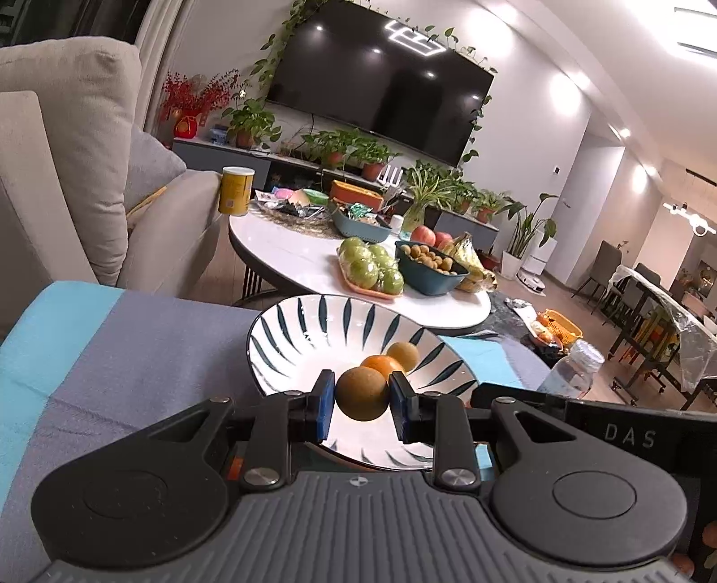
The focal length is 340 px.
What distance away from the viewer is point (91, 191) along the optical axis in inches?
11.81

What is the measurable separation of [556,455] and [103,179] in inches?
18.61

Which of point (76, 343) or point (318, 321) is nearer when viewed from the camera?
point (76, 343)

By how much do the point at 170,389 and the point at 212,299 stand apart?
43.28 inches

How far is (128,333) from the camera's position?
0.682 feet

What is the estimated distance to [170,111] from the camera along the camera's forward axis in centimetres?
170.1

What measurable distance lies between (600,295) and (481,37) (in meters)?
3.716

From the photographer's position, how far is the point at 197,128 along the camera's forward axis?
6.110ft

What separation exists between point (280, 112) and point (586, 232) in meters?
3.961

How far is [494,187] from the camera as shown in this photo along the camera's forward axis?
285.7 cm

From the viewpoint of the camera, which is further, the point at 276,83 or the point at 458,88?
the point at 458,88

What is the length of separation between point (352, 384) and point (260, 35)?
2.490 meters

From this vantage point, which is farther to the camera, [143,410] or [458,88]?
[458,88]

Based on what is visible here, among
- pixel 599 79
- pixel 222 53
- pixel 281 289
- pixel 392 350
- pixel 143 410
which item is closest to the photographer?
pixel 143 410

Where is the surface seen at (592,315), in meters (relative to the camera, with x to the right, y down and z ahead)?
(2.919, 0.184, 3.454)

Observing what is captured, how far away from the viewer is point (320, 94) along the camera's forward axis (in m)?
2.040

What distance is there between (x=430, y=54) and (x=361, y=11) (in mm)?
632

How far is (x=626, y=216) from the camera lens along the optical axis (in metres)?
3.712

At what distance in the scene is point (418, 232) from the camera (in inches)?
42.19

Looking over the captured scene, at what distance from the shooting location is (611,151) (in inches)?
126.94

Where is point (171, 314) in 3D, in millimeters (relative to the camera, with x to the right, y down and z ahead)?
(-154, 11, 248)

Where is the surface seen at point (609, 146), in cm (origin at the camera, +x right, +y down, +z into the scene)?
(338.1, -206.4, 322.3)

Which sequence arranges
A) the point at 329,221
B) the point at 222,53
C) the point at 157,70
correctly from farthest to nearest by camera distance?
the point at 222,53 > the point at 157,70 > the point at 329,221
